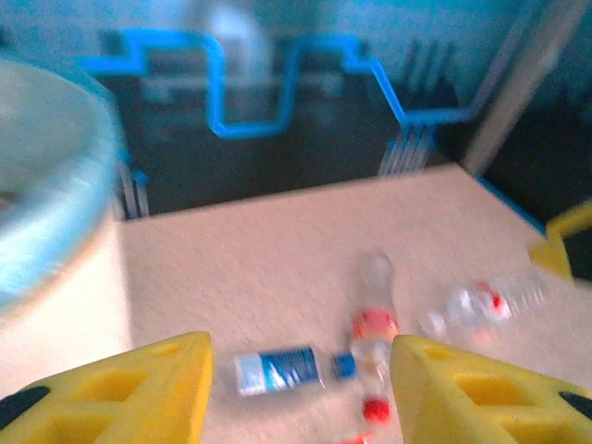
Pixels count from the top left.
Grasp planning: width of the red cap at (376, 407) (millimetres)? Reply in plain English. Answer: 30 mm, roughly.
How far away does the red cap at (376, 407) sit from the point where this was shot (millimetres)? Reply in plain English. Answer: Approximately 398 mm.
